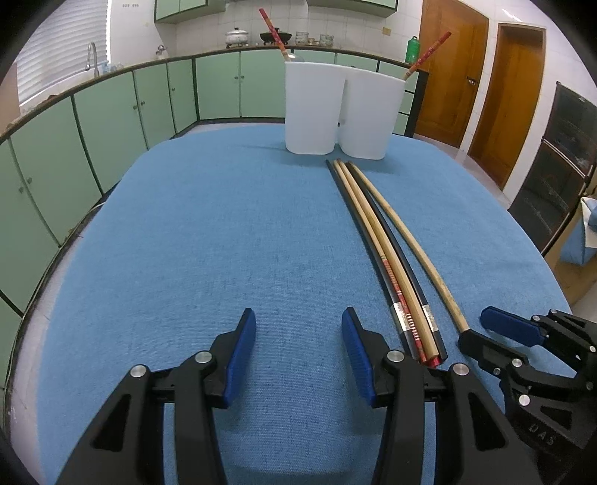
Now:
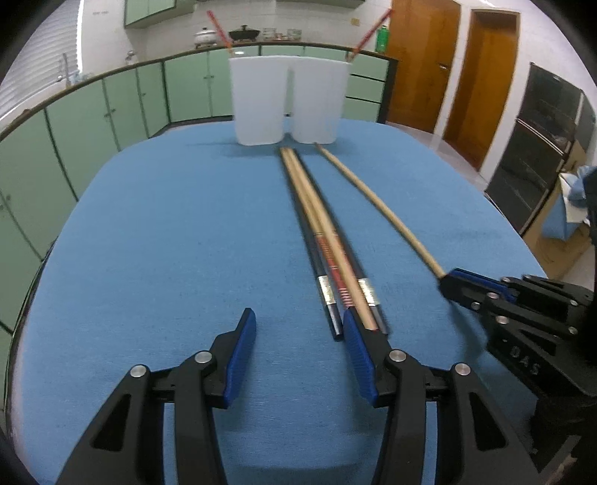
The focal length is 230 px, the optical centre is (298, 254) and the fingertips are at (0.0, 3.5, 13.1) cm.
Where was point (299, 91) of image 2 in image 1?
[353, 103]
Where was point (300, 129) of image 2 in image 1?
[351, 142]
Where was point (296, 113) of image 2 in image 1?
[348, 125]
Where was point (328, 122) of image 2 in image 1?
[379, 137]
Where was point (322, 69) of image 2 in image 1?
[379, 84]
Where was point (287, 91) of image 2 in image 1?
[342, 102]
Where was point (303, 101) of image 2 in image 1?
[356, 114]
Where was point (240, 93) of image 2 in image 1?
[292, 99]
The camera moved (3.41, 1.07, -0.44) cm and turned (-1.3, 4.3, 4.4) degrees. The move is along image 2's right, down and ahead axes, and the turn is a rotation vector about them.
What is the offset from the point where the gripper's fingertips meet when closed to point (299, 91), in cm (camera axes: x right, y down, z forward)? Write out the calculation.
In image 1: (353, 103)
Lens distortion: too large to triangulate
Estimated depth ≈ 22.9 cm
Right of the camera ≈ 0.1 cm
Down from the camera ≈ -19.8 cm
From the fingertips = (right, down, depth) - fingertips = (0.1, -19.8, 22.9) - (0.0, 3.5, 13.1) = (0.1, -23.3, 9.8) cm
Would the fingertips close on that exact spot? no
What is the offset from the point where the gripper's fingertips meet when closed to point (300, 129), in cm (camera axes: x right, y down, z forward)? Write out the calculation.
In image 1: (351, 142)
Lens distortion: too large to triangulate
Estimated depth ≈ 27.4 cm
Right of the camera ≈ 0.3 cm
Down from the camera ≈ -16.7 cm
From the fingertips = (right, down, depth) - fingertips = (0.3, -16.7, 27.4) - (0.0, 3.5, 13.1) = (0.3, -20.2, 14.3) cm
Would the fingertips close on that exact spot? no
